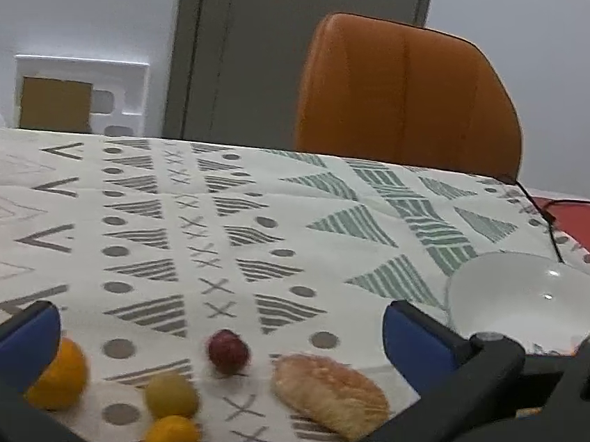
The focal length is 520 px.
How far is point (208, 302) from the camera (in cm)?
31.4
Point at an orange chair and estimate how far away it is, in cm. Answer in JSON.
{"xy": [406, 99], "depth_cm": 86.7}
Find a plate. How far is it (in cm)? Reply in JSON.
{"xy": [529, 295], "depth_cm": 34.3}
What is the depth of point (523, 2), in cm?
119.7
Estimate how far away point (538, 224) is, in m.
0.506
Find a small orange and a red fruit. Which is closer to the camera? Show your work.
Small orange: at (171, 432), depth ≈ 20.6 cm
Red fruit: at (229, 350), depth ≈ 26.4 cm
Comparison: 20.6 < 26.4
Answer: small orange
